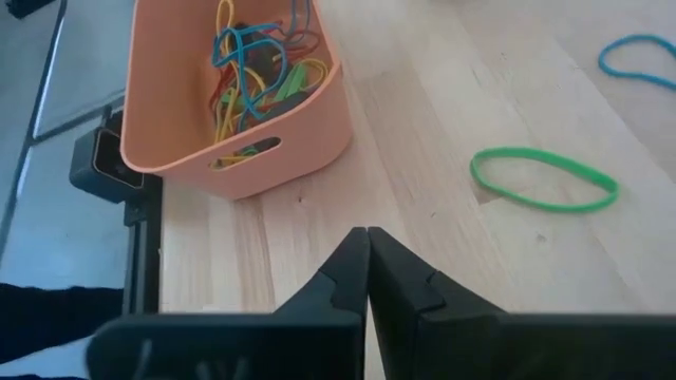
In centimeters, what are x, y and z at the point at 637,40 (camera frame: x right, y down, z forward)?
(19.1, -9.4, 21.5)

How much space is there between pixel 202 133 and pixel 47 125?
2.253 metres

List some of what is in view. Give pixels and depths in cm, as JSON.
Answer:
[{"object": "bin", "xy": [306, 137], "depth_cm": 20.1}]

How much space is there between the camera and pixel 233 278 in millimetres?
238

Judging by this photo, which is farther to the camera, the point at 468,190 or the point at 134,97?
the point at 134,97

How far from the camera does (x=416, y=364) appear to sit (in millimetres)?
65

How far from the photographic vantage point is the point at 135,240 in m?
0.280

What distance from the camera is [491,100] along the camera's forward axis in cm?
23.1

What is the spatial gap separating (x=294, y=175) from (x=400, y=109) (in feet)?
0.301

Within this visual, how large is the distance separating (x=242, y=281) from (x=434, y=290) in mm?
192

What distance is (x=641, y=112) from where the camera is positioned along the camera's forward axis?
0.197 metres

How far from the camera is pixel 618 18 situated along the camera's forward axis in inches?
8.89

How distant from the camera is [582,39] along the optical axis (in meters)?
0.228

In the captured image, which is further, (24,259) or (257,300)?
(24,259)

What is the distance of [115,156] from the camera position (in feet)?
0.892

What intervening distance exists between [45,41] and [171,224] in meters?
3.033

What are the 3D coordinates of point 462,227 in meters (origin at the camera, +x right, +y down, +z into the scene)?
(0.074, 0.023, 0.202)

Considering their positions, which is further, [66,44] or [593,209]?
[66,44]
